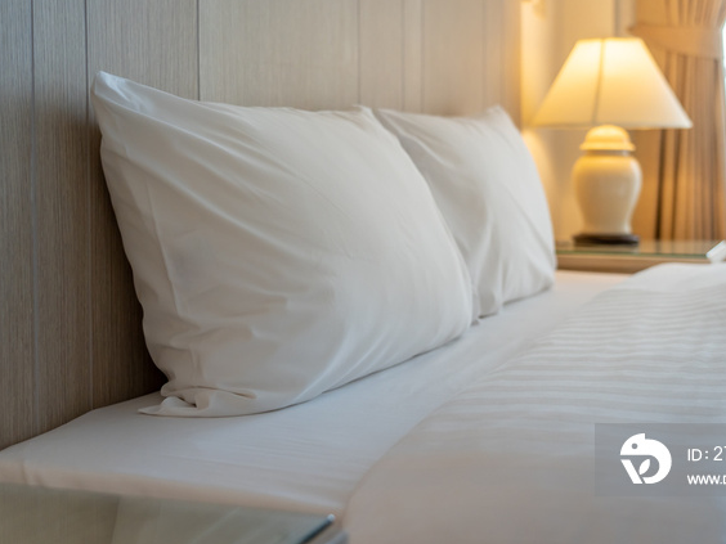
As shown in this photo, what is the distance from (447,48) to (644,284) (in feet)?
3.07

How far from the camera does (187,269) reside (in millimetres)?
1124

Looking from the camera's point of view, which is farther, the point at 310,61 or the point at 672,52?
the point at 672,52

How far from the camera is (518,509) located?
0.74 metres

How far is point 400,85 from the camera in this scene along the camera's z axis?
2166 millimetres

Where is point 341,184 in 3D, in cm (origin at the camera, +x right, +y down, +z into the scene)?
(-3, -12, 127)

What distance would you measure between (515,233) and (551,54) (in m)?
1.80

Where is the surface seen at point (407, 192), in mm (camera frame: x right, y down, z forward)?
(69, -124, 1458)

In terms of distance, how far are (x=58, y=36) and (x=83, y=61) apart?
49 mm

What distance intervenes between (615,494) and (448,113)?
181 cm

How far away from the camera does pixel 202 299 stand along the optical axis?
112 centimetres

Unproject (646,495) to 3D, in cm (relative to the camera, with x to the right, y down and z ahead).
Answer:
(22, 17, 72)

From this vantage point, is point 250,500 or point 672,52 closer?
point 250,500

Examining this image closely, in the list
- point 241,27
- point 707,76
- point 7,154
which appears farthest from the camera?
point 707,76

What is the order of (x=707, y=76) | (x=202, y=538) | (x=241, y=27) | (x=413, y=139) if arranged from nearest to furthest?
(x=202, y=538) → (x=241, y=27) → (x=413, y=139) → (x=707, y=76)

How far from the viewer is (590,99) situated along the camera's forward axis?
285 cm

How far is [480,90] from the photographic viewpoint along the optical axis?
2676 millimetres

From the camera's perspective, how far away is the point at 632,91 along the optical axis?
2.83 metres

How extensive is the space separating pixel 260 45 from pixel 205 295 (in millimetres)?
617

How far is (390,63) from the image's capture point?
2106mm

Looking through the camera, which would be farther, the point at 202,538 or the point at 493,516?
the point at 493,516

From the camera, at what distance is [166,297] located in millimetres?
1140

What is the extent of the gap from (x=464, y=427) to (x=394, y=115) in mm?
1112
